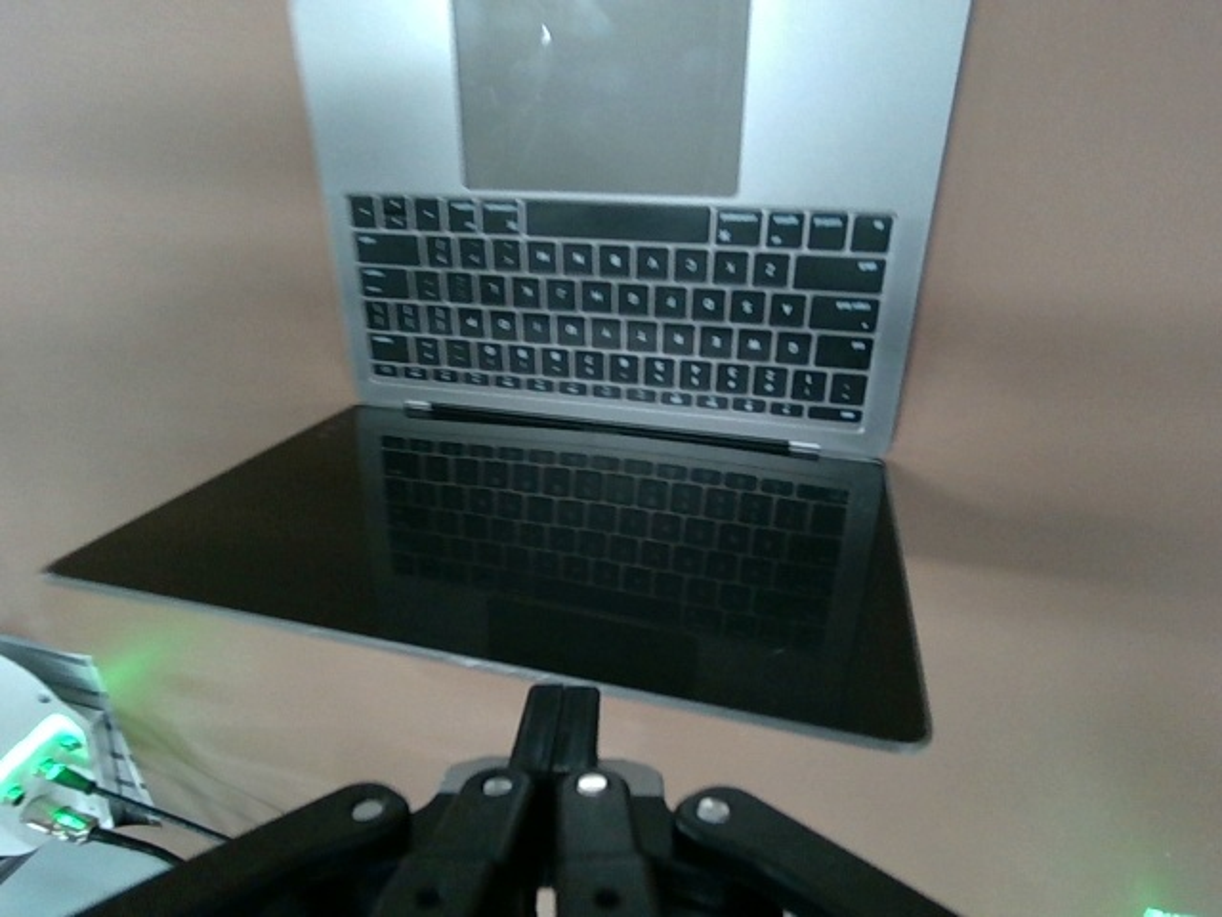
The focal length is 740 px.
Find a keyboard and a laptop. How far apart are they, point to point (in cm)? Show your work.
Keyboard: at (739, 310), depth ≈ 35.9 cm
Laptop: at (631, 224), depth ≈ 35.5 cm
Difference across the image ≈ 6.7 cm
Depth difference = 35.9 − 35.5 = 0.4 cm
Total distance = √(difference across the image² + depth difference²) = √(6.7² + 0.4²) = 6.7 cm
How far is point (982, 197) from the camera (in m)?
0.32
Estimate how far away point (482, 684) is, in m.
0.52
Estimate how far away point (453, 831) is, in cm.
10.4
